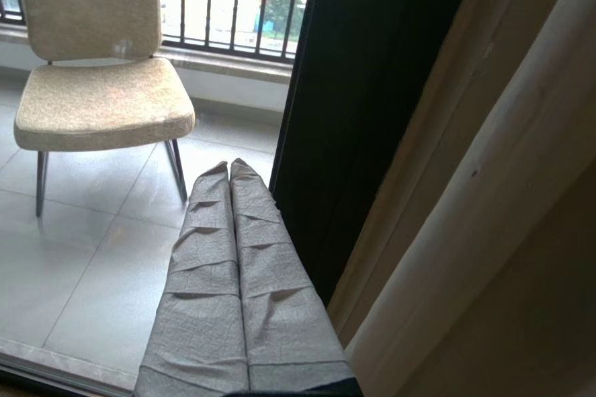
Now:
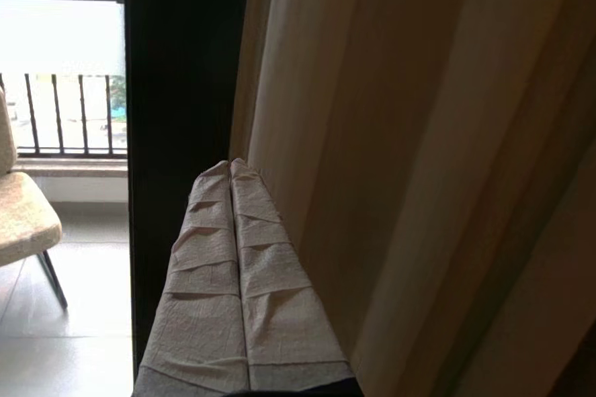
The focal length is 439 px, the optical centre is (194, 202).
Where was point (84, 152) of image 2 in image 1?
[229, 48]
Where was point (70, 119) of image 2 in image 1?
[220, 11]
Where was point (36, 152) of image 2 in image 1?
[181, 42]
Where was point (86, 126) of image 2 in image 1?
[236, 19]
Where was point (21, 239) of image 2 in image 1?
[154, 122]
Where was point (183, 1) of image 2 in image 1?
out of view
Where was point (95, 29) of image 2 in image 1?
out of view
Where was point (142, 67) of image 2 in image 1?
out of view
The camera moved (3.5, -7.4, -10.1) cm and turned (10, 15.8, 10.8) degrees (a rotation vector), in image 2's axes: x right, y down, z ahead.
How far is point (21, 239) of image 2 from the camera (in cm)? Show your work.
In image 1: (154, 122)
Lens distortion: small
Corrected for the turn = (154, 122) rotated by (-10, -15.8, -10.8) degrees = (19, 218)
Disparity in y = 218 - 239 = -21 px
Pixels from centre = 218 - 202 = 16 px
Depth = (focal length * move down - pixels from centre * move ahead) / disparity = (439 * (-7.4) - 16 * (-10.1)) / (-21) = (-3248.6 - (-161.6)) / (-21) = -3087 / (-21) = 147.0 cm
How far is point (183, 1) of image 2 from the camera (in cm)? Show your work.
In image 1: out of view, so can't triangulate
Depth by eye: about 44.0 cm
